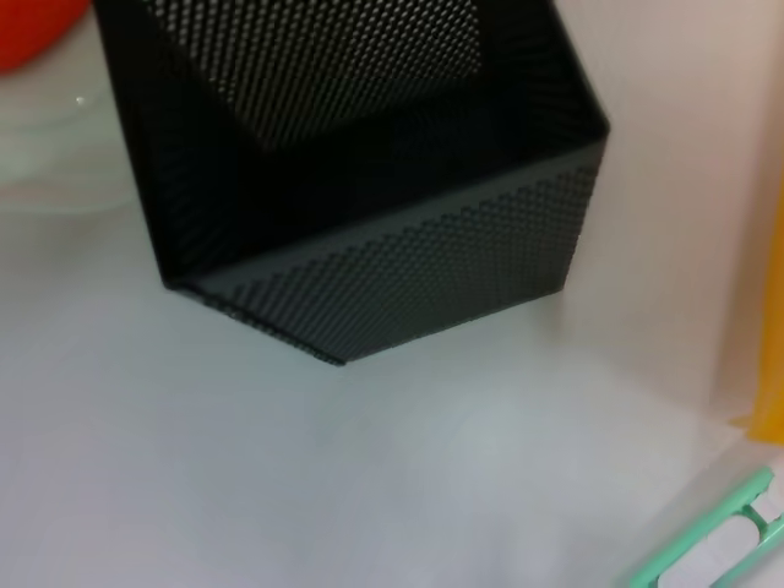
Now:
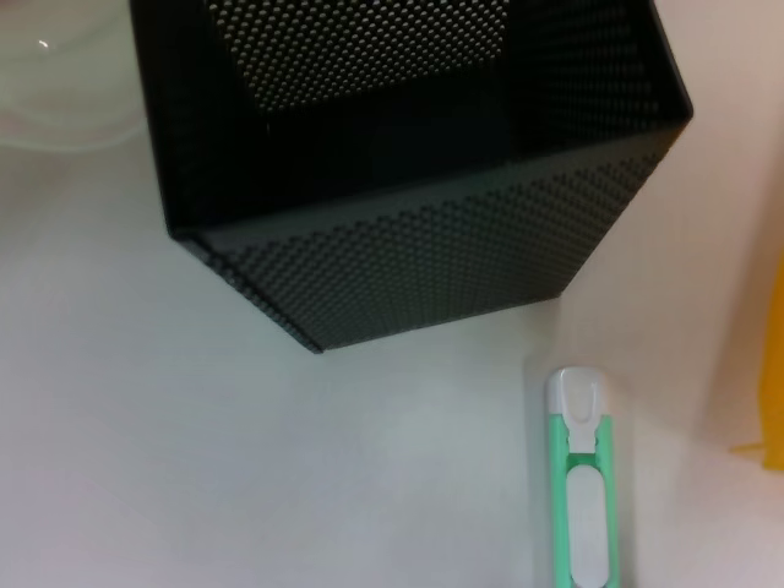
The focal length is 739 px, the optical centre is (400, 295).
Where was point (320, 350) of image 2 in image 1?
[341, 363]
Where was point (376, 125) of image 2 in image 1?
[374, 148]
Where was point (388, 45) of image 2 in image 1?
[374, 75]
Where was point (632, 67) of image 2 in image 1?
[565, 87]
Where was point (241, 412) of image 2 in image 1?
[276, 427]
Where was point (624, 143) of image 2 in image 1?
[554, 161]
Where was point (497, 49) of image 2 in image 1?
[478, 63]
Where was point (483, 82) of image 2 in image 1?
[470, 96]
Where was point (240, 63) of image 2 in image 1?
[239, 109]
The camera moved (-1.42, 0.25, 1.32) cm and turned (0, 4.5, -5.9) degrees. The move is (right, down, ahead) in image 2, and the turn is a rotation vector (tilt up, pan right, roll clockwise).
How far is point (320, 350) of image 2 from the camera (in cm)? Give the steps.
Same point in image 1: (341, 363)
Lens distortion: small
Without the rotation = (341, 363) rotated by (0, -4.5, 5.9) degrees = (275, 354)
Parallax in x = 275 - 320 = -45 px
Pixels from centre = 275 - 400 = -125 px
Depth = (focal length * move right - pixels from centre * move ahead) / parallax = (739 * (-1.42) - (-125) * 1.32) / (-45) = (-1049.38 - (-165)) / (-45) = -884.38 / (-45) = 19.7 cm
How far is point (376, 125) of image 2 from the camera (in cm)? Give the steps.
Same point in image 1: (374, 148)
Lens distortion: small
Without the rotation = (374, 148) rotated by (0, -4.5, 5.9) degrees = (331, 142)
Parallax in x = 331 - 376 = -45 px
Pixels from centre = 331 - 400 = -69 px
Depth = (focal length * move right - pixels from centre * move ahead) / parallax = (739 * (-1.42) - (-69) * 1.32) / (-45) = (-1049.38 - (-91.08)) / (-45) = -958.3 / (-45) = 21.3 cm
